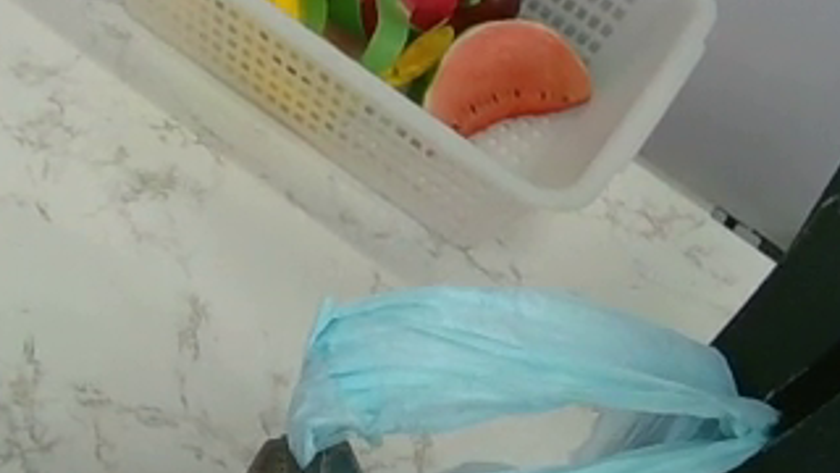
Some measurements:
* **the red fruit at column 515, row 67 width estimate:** 6.2cm.
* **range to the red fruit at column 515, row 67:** 67.5cm.
